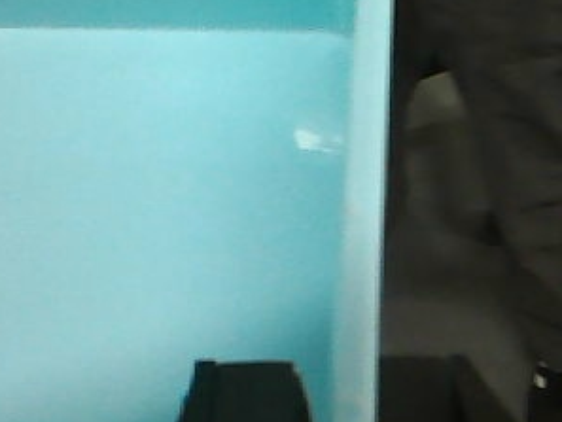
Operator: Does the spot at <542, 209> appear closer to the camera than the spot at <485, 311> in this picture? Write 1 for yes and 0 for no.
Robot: 1
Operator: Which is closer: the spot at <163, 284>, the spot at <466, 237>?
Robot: the spot at <163, 284>
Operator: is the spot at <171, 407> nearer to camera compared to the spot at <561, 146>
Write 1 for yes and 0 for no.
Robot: 1
